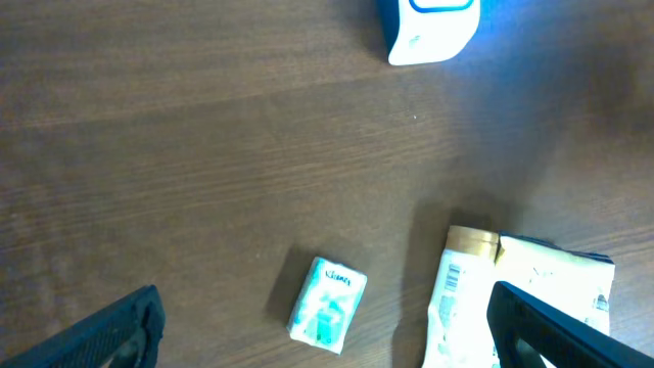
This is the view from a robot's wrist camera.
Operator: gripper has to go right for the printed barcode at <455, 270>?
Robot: yes
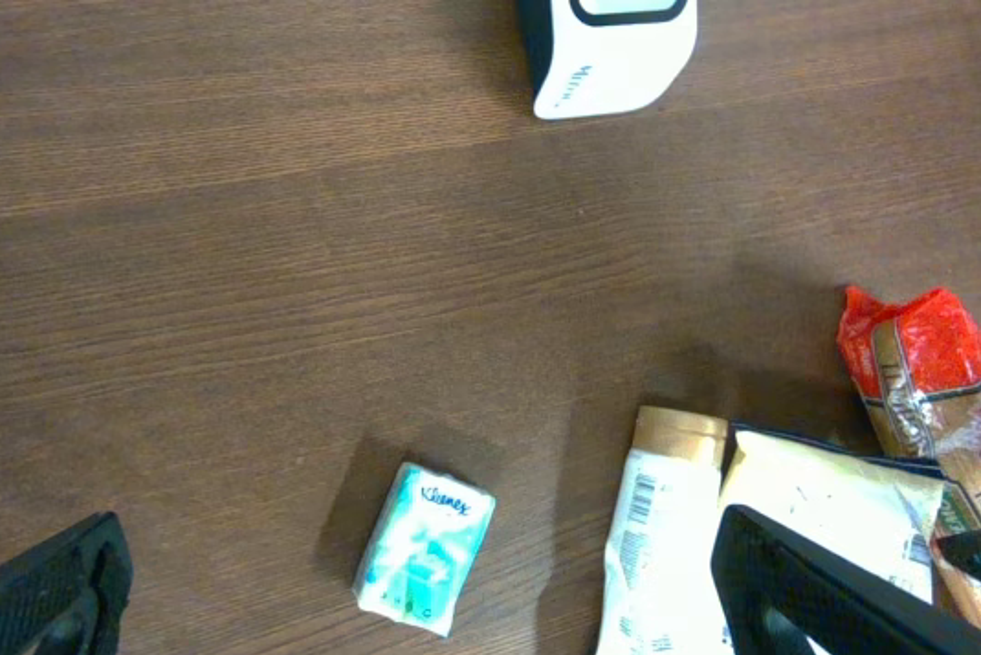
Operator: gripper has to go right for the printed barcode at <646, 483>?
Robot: yes
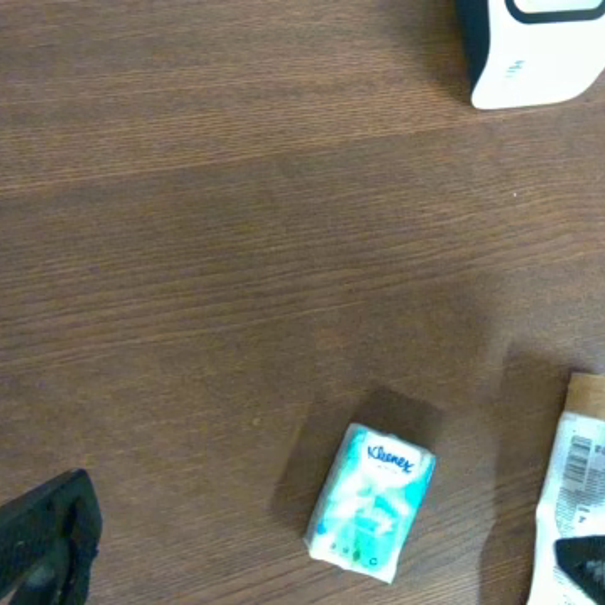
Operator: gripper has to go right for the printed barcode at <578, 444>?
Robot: yes
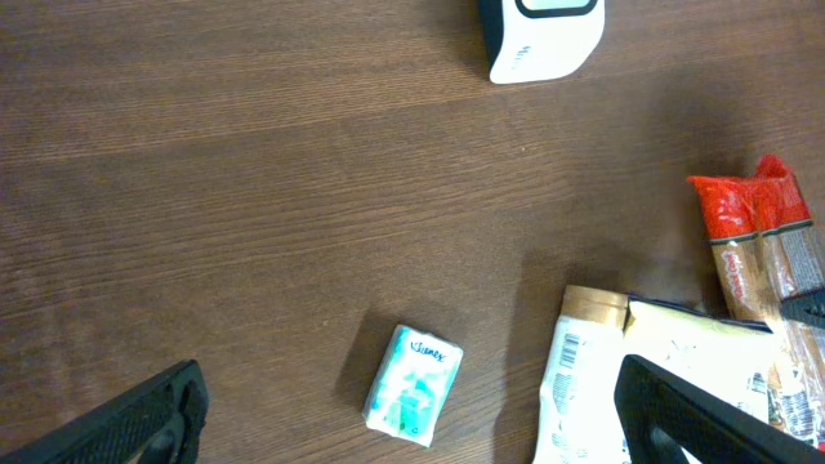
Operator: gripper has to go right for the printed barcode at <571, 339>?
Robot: yes
